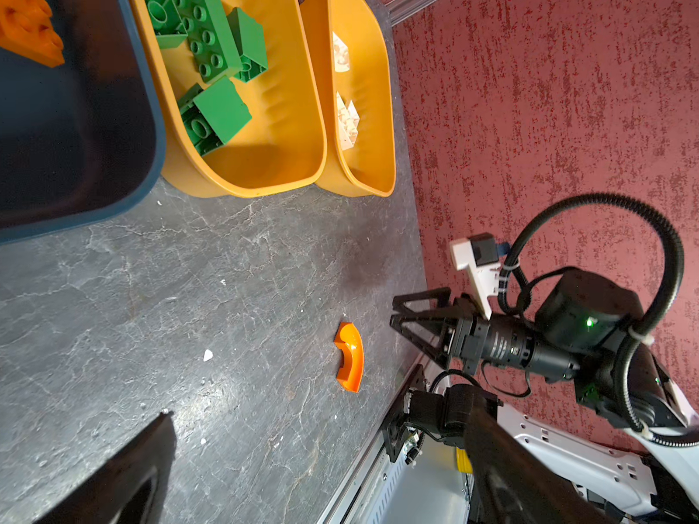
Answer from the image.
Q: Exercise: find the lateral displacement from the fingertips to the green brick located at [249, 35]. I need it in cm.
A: Left 6cm
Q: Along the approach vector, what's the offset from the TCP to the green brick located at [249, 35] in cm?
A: Roughly 26cm
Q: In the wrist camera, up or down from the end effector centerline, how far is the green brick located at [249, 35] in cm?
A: Up 14cm
